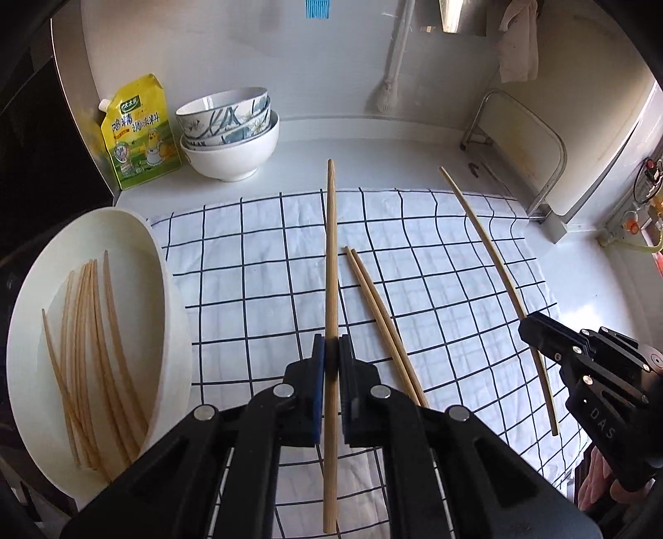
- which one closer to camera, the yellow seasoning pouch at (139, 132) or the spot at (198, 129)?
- the spot at (198, 129)
